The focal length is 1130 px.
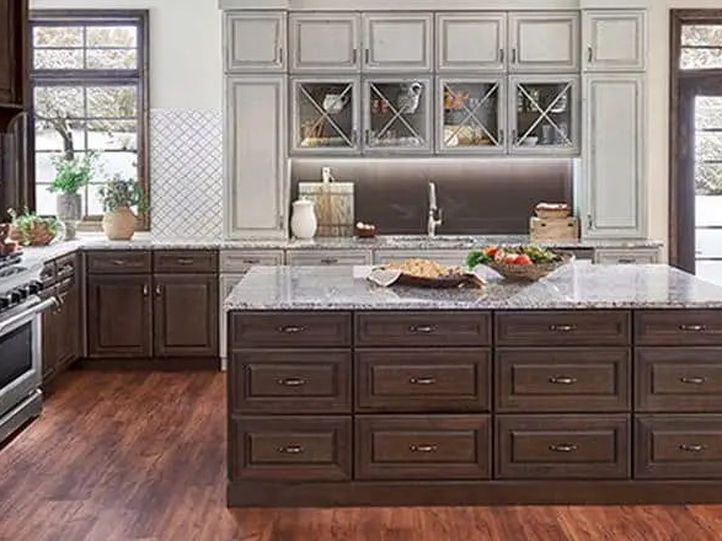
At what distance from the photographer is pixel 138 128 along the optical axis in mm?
7898

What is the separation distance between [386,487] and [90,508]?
1192 millimetres

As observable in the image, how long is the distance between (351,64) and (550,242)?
1.78 m

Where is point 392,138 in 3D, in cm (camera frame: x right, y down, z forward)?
(21, -89, 756)

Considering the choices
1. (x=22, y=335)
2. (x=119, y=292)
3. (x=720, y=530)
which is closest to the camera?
(x=720, y=530)

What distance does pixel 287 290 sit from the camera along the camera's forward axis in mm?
4757

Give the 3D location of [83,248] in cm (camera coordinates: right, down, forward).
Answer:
(-179, -14, 725)

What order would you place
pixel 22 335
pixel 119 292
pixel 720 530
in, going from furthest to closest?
1. pixel 119 292
2. pixel 22 335
3. pixel 720 530

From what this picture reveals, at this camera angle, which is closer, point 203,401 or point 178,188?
point 203,401

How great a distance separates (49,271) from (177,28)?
2.16 m

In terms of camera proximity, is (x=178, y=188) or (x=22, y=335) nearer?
(x=22, y=335)

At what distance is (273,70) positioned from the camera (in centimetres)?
736

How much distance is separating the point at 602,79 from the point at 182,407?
346cm

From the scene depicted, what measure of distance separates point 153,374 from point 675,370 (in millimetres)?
3860

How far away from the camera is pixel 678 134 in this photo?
7.87m

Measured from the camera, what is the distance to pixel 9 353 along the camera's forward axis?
5.55 meters

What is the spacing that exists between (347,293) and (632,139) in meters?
3.49

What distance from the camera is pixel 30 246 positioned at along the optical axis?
7184mm

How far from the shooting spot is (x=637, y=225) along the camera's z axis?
7.51 m

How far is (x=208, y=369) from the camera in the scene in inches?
294

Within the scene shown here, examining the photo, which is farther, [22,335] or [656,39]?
[656,39]

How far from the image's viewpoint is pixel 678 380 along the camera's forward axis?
4502mm

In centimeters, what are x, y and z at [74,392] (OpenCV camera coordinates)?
(-172, 73, 675)
